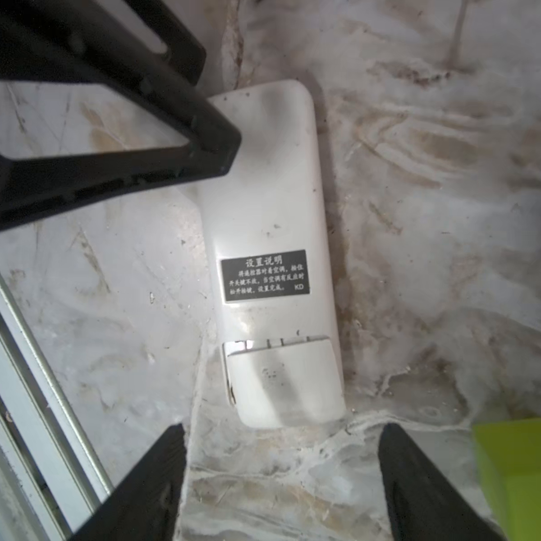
Q: If this photo were printed on thin paper and viewed from the printed side, on which side would the green cube near 538,478 be: right or left?
A: right
Q: If the image were cropped to keep only x < width / 2, would the green cube near 538,478 be cut out?
A: yes
